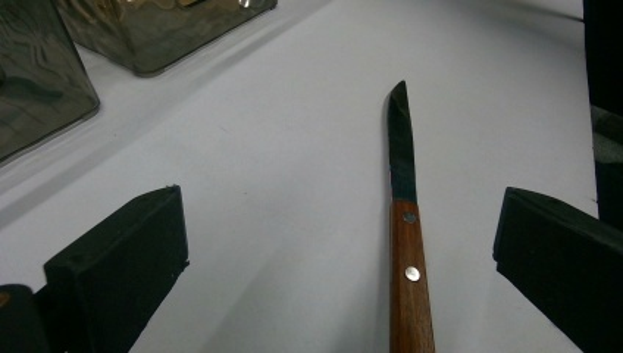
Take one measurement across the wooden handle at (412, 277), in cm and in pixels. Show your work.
Real size ≈ 1.3 cm
Edges: (391, 277), (425, 277)
Size in pixels = 425 - 391 = 34 px
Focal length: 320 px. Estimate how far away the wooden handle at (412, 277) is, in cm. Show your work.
Depth = focal length · real size / size in pixels = 320 · 1.3 / 34 = 12.2 cm
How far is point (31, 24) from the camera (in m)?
0.13
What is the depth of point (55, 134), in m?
0.16
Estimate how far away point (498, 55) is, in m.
0.28
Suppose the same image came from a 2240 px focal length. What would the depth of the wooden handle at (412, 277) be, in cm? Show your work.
Depth = focal length · real size / size in pixels = 2240 · 1.3 / 34 = 85.6 cm
